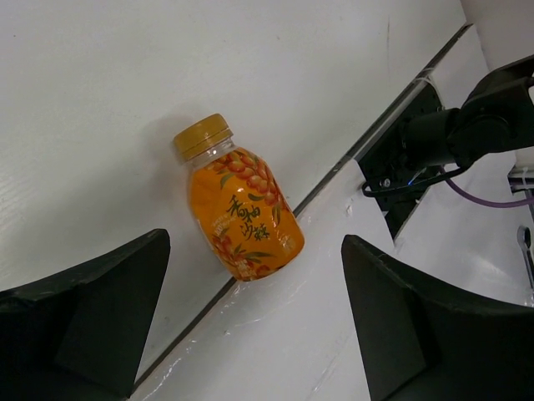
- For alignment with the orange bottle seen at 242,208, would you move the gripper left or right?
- Left.
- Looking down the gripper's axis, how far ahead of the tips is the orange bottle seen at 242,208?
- 52 mm.
